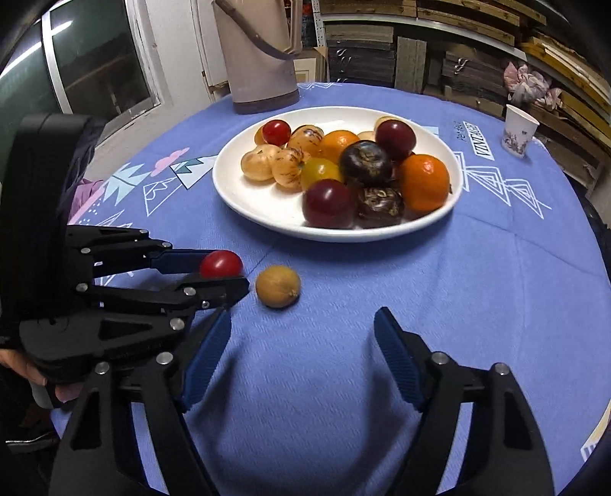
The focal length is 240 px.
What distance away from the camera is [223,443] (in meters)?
0.099

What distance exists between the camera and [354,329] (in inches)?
5.53

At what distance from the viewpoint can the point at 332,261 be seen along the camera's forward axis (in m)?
0.174

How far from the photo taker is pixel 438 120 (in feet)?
1.128

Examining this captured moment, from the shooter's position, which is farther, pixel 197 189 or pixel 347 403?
pixel 197 189

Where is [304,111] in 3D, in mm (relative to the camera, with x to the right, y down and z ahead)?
(3, -201, 295)

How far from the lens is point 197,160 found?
0.318 metres

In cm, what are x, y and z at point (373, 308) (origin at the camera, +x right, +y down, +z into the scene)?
(4.7, 3.7, 14.7)

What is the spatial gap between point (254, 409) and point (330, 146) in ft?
0.688

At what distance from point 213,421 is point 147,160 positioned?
0.450 meters

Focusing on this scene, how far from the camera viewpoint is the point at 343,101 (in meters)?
0.417

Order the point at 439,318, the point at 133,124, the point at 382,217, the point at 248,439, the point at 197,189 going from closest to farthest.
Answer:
the point at 248,439
the point at 439,318
the point at 382,217
the point at 197,189
the point at 133,124

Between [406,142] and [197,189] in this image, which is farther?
[197,189]

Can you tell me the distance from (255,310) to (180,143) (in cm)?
39.9

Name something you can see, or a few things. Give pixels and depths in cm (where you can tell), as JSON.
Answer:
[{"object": "white plate", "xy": [260, 206]}, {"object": "paper cup", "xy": [520, 132]}, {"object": "small yellow-brown fruit", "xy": [277, 286], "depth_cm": 14.2}, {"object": "beige thermos jug", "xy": [260, 57], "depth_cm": 33.5}]

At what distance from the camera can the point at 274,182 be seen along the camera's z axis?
23.0cm

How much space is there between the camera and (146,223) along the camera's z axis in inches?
9.31

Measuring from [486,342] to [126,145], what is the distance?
59.29 inches
